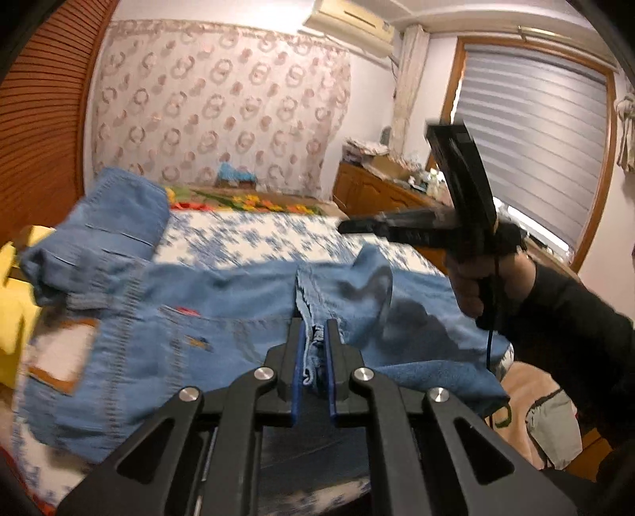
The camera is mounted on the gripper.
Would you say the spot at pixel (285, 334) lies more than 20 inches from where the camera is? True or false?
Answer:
False
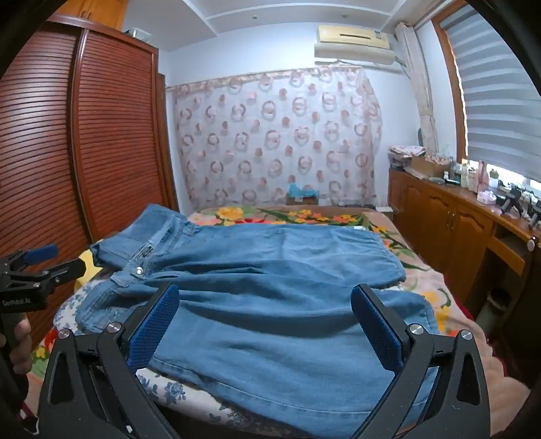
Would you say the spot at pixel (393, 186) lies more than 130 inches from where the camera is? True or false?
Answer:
False
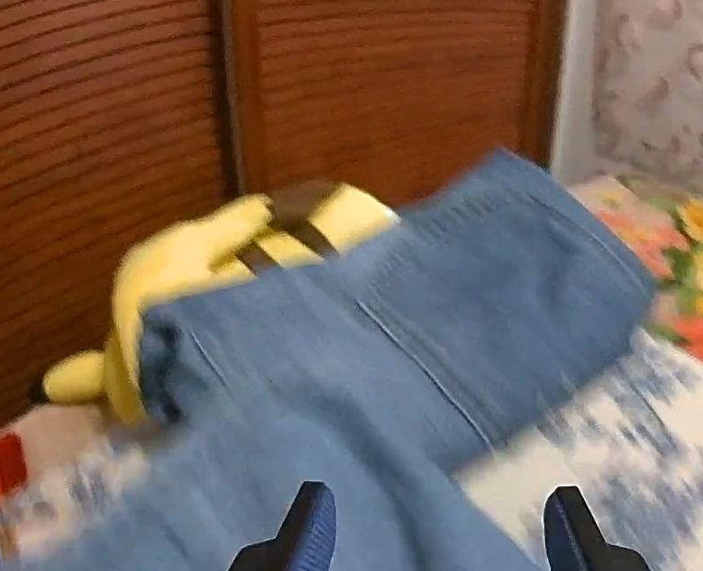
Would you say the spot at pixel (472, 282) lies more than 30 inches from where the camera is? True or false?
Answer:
False
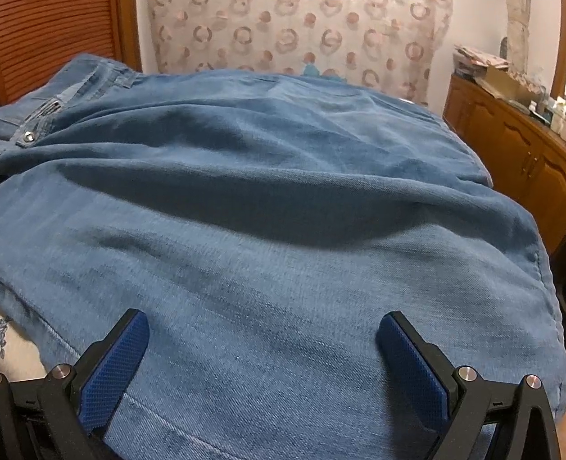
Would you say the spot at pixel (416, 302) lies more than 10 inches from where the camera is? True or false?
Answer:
False
